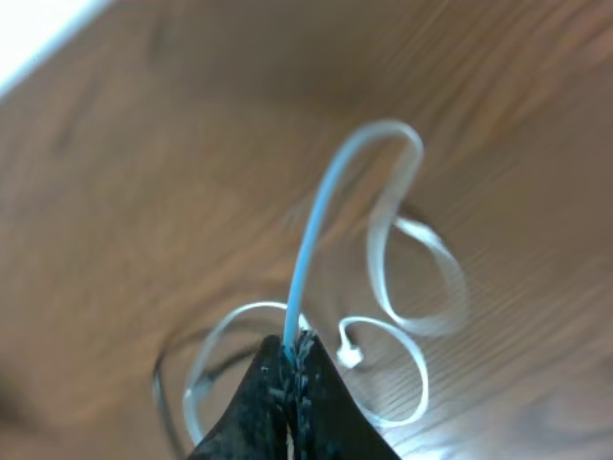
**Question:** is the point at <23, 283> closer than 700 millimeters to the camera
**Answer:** Yep

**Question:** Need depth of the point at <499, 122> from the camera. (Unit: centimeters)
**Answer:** Roughly 33.9 centimeters

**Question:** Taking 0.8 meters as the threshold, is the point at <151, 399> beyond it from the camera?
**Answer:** Nope

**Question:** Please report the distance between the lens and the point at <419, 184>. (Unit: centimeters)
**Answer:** Roughly 34.5 centimeters

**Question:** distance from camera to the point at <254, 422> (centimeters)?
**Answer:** Roughly 6.4 centimeters

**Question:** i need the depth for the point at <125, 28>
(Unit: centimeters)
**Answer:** Roughly 40.6 centimeters

